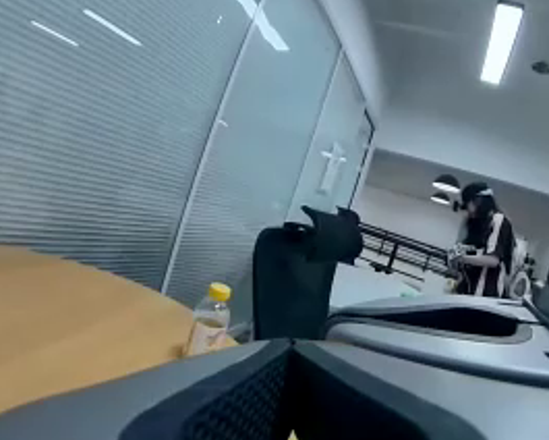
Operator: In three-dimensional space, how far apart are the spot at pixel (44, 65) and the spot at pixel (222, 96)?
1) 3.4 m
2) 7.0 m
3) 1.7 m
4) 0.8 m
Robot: 4
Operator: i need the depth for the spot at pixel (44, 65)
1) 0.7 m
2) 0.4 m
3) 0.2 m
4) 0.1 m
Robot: 1
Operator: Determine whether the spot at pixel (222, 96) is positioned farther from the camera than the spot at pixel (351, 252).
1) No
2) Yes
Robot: 2
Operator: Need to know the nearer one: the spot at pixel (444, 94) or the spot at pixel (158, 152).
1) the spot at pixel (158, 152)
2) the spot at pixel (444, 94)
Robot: 1
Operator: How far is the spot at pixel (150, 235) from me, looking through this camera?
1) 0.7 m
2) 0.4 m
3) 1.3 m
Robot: 3
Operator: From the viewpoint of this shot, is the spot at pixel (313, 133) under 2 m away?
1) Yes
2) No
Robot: 2
